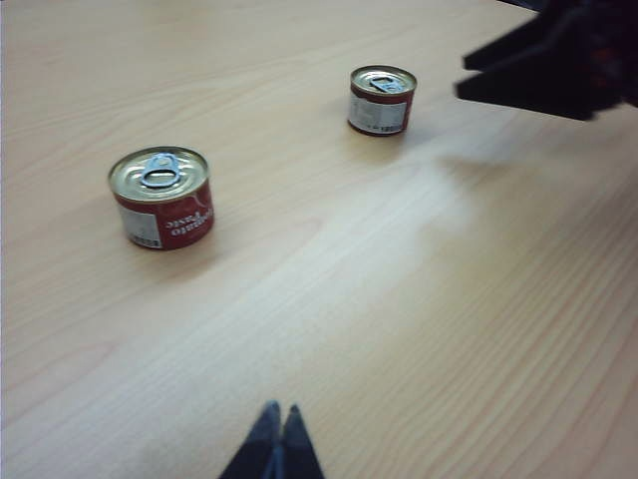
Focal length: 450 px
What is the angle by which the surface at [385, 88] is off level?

4 degrees.

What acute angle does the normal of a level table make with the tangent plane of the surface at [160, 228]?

0 degrees.

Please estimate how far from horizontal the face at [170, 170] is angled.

2 degrees.

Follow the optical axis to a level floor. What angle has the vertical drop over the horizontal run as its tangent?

43 degrees.

